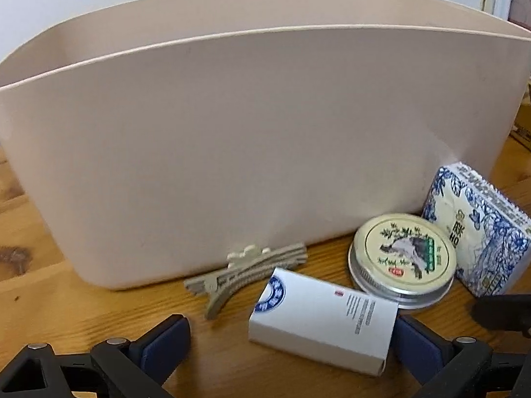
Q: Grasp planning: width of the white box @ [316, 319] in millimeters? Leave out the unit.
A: 33
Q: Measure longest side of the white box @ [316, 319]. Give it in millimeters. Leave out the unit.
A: 58
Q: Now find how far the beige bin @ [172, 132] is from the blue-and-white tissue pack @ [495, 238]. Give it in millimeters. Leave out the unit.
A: 148
